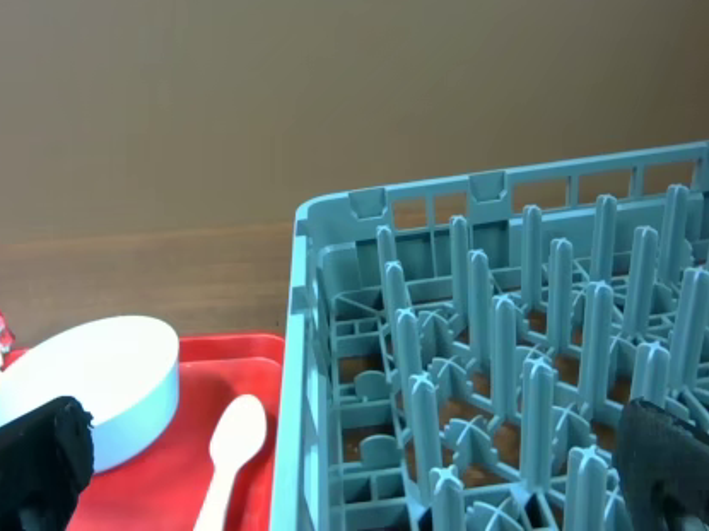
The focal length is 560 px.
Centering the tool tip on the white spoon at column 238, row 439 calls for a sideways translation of seven centimetres left.
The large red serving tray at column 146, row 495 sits twenty-eight centimetres from the gripper's fingertips.
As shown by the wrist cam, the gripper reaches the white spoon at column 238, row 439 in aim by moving down.
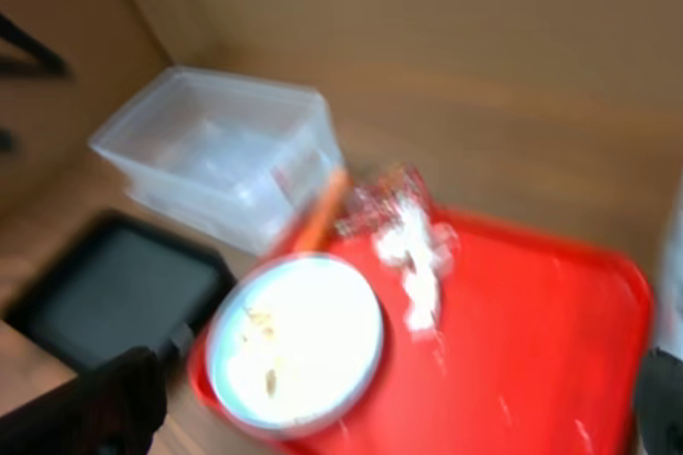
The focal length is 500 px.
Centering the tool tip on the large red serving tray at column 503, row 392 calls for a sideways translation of nine centimetres right.
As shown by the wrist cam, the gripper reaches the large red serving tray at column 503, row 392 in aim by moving down.
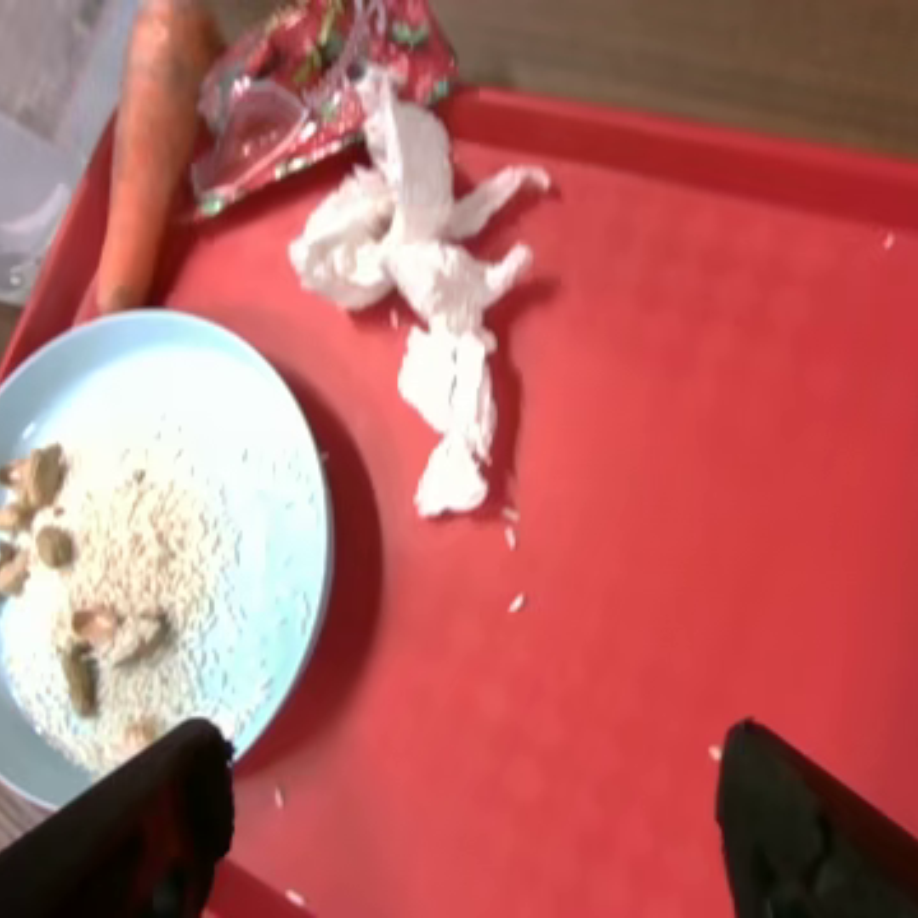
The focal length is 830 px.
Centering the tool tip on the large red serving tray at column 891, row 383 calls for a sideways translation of twelve centimetres right.
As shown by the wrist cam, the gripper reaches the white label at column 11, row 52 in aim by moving up.
